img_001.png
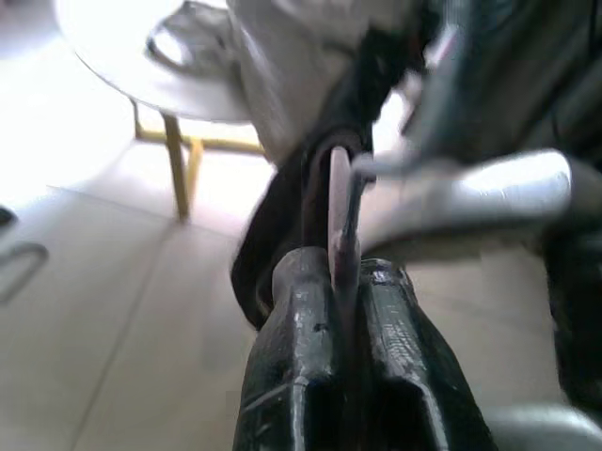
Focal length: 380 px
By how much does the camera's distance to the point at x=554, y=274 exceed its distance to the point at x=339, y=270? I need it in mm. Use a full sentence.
The camera's distance to the point at x=554, y=274 is greater than its distance to the point at x=339, y=270 by 251 millimeters.
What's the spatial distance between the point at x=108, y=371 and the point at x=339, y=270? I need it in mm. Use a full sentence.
As the crow flies, the point at x=108, y=371 to the point at x=339, y=270 is 898 millimeters.
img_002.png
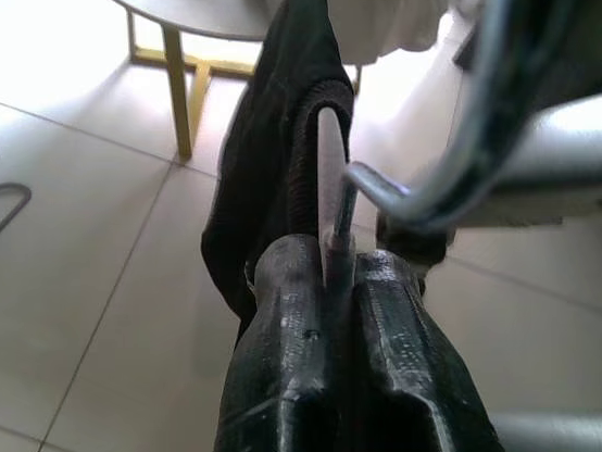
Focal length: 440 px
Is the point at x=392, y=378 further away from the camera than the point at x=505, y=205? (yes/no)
No.
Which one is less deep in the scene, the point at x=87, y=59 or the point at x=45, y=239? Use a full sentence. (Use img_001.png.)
Between the point at x=87, y=59 and the point at x=45, y=239, the lens is nearest to the point at x=87, y=59.
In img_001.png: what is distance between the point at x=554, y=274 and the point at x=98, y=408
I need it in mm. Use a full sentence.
The actual distance between the point at x=554, y=274 and the point at x=98, y=408 is close to 863 millimeters.
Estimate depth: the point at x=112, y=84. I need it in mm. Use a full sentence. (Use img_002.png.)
From the look of it, the point at x=112, y=84 is 929 millimeters from the camera.
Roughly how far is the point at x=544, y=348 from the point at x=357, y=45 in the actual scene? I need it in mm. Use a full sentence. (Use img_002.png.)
A string stretched from the point at x=544, y=348 to the point at x=357, y=45 would measure 713 millimeters.
